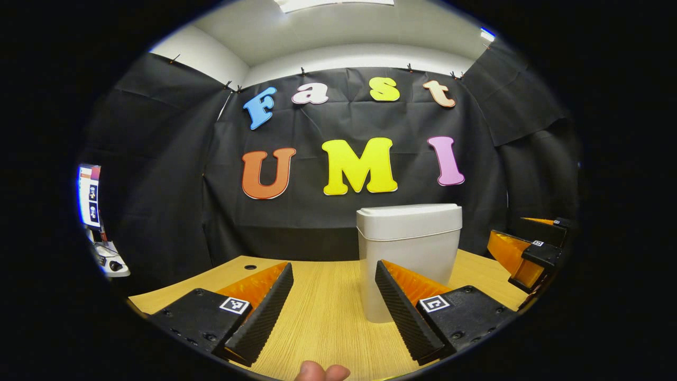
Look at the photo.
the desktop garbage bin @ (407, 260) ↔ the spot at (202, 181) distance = 0.94 metres
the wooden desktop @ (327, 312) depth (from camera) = 0.31 metres
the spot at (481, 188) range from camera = 0.62 metres
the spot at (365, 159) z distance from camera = 0.73 metres
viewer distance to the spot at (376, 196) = 0.71 metres
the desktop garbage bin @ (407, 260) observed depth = 0.23 metres
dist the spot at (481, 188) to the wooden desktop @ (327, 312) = 0.88 metres
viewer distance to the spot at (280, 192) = 0.73 metres
